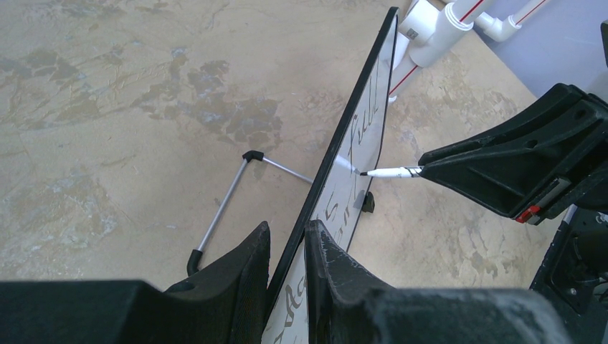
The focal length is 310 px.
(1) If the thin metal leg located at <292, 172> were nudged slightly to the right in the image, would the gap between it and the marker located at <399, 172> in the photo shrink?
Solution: Yes
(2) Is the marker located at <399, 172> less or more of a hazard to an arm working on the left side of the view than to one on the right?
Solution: Less
